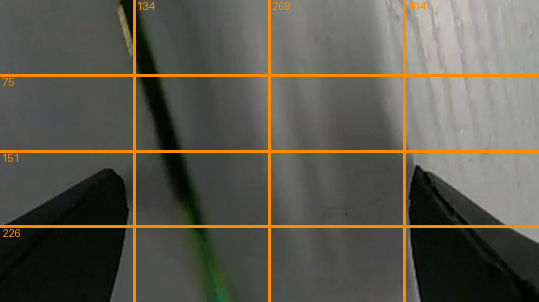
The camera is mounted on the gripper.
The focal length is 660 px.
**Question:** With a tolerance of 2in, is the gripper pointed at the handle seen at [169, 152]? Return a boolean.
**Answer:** true

